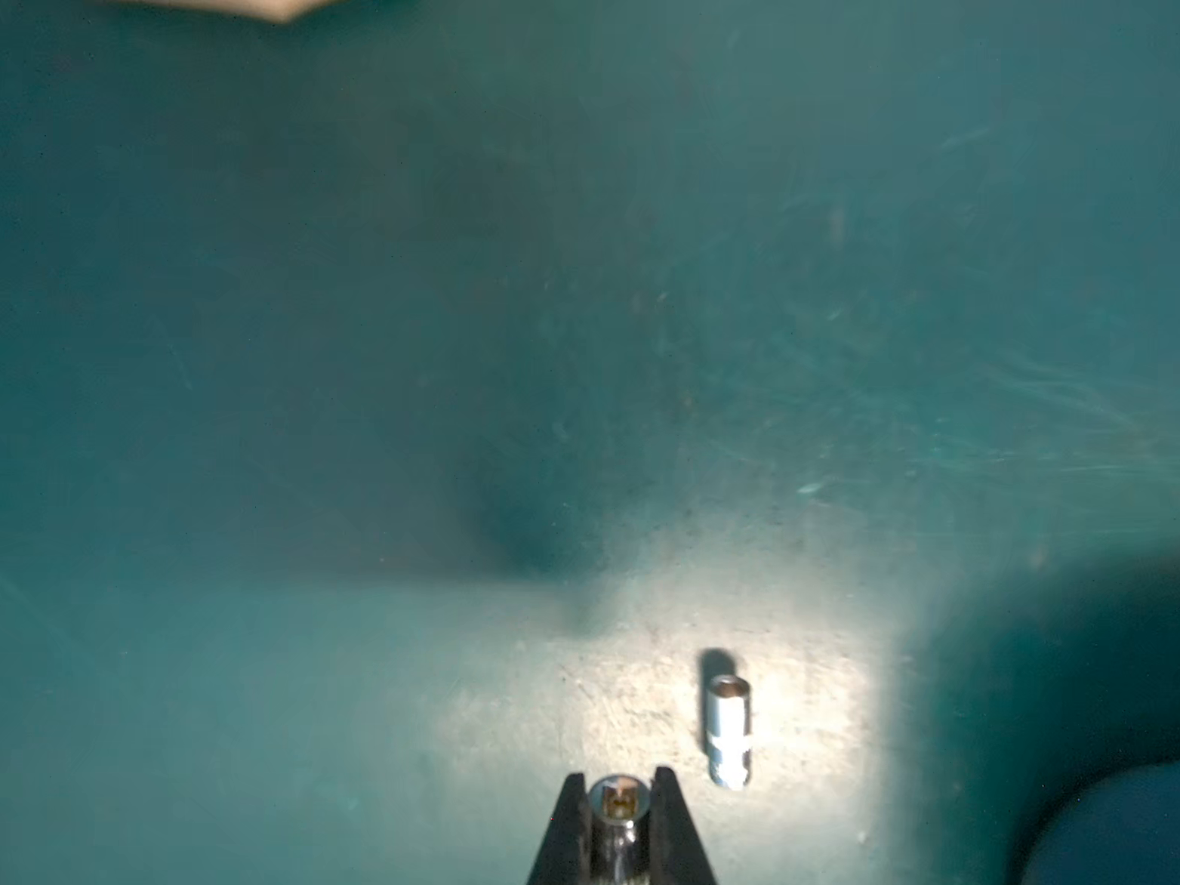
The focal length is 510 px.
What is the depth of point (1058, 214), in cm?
12.2
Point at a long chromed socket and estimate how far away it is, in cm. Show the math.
Pixel: (729, 693)
Endpoints: (728, 674), (728, 788)
Size in pixels = 788 - 674 = 114 px
Physical size ≈ 2.9 cm
Depth = focal length · physical size / size in pixels = 510 · 2.9 / 114 = 13.0 cm
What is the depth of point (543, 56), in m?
0.11
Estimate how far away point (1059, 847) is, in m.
0.14
